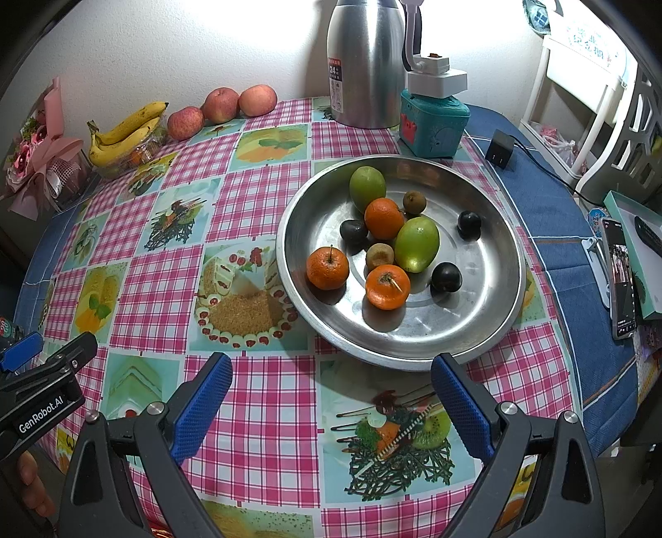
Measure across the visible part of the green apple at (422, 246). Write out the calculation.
True size ≈ 3.7 cm
Opposite edges: (397, 234), (436, 253)
Size in the image = sqrt((436 - 397)^2 + (253 - 234)^2) = 43 px
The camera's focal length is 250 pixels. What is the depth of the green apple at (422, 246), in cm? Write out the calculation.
Distance from the camera = focal length * true size / size in the image = 250 * 3.7 / 43 = 21.5 cm
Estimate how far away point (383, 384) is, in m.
0.181
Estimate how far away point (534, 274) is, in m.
0.216
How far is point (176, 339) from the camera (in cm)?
21.0
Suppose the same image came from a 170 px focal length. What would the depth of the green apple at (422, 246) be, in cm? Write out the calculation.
Distance from the camera = focal length * true size / size in the image = 170 * 3.7 / 43 = 14.6 cm
